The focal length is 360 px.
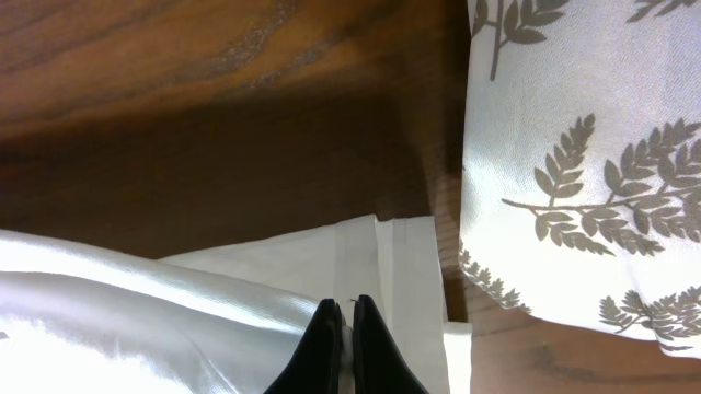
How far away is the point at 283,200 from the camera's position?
189 mm

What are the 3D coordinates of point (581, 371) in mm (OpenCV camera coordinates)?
(139, 105, 209)

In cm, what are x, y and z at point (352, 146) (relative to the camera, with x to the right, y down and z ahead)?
(0.2, -2.4, 17.7)

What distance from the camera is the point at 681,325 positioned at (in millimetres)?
135

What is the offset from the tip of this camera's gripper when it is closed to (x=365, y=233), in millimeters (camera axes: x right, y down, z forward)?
(10, -14, 97)

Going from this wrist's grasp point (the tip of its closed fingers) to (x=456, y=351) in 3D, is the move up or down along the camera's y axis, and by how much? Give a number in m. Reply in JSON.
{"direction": "down", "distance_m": 0.058}

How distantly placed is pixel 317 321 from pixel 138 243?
0.17m

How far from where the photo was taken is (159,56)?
0.557 feet

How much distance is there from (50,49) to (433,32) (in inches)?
7.26

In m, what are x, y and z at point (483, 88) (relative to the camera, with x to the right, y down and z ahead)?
(0.047, -0.037, 0.121)

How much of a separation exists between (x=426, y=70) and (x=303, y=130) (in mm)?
65

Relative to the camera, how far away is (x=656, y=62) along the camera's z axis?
3.71 inches

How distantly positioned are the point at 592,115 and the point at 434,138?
0.07 meters

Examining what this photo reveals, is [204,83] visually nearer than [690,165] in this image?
No

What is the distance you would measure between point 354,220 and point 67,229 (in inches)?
6.60

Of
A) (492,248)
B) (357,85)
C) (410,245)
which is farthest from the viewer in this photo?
(410,245)

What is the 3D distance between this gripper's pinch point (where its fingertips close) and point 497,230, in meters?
0.08

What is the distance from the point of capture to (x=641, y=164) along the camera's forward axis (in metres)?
0.11

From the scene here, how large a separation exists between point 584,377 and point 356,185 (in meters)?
0.18

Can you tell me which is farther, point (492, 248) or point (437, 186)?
point (437, 186)

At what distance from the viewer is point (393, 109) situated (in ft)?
0.56

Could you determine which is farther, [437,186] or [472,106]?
[437,186]

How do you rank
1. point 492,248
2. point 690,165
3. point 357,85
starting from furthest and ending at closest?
point 357,85 > point 492,248 > point 690,165

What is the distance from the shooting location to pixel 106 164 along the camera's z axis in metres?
0.19

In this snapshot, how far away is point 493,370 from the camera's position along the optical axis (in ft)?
0.70

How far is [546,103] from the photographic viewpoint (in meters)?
0.11

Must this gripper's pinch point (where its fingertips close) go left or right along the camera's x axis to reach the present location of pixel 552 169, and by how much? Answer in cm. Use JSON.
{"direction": "right", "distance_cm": 6.9}
